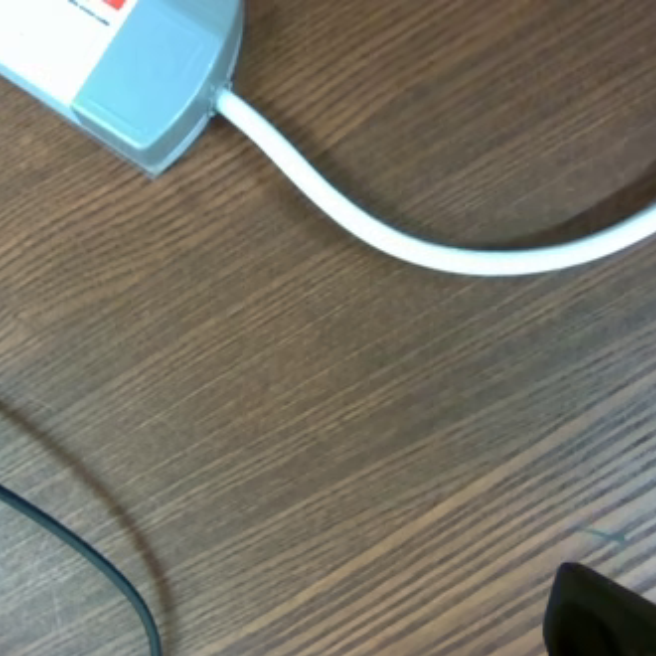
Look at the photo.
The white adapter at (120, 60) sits 0.17 m from the gripper's fingertips.
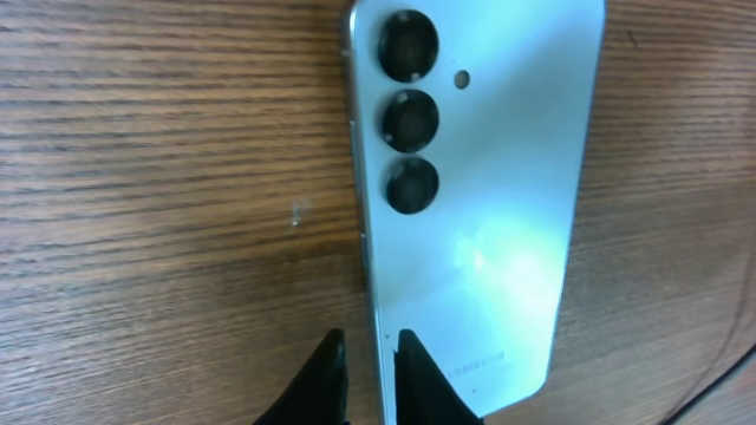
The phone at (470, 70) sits 0.07 m from the gripper's fingertips.
